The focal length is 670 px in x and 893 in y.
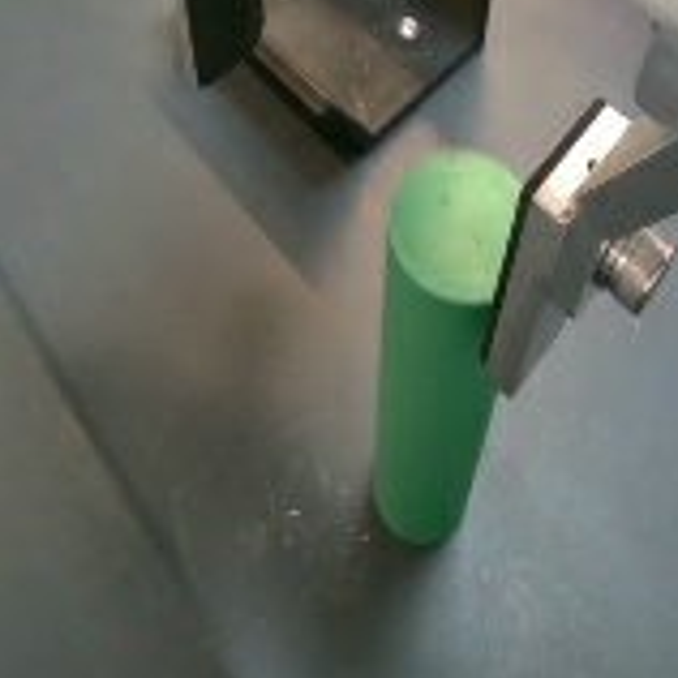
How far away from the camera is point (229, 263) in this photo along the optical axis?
0.267 m

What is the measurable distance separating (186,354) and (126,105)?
0.364 ft

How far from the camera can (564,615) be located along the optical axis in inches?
8.22

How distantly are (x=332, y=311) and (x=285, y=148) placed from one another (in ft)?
0.227

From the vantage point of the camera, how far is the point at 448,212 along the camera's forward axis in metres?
0.144

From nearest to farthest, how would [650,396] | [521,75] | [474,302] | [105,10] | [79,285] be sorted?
[474,302]
[650,396]
[79,285]
[521,75]
[105,10]

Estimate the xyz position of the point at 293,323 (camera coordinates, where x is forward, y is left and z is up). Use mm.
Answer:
(255, 17, 4)

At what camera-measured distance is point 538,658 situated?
20.3 centimetres

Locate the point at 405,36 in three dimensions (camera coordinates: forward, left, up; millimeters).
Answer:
(309, -31, 106)

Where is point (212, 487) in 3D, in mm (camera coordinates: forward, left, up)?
(227, 43, -38)

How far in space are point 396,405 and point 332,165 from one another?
137 mm

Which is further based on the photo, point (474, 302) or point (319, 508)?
point (319, 508)

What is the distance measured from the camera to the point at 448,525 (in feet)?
0.693

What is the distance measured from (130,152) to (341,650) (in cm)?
18.5

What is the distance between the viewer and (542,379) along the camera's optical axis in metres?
0.243

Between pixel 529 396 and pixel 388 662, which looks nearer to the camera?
pixel 388 662

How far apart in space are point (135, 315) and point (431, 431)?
0.446 feet

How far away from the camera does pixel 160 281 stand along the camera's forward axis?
0.865 ft

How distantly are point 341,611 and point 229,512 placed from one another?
44 mm

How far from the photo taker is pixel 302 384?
9.60 inches

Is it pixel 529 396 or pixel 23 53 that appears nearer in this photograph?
pixel 529 396

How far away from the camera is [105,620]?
179mm

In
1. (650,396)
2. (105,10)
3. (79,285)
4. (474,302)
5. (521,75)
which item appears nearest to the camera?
(474,302)
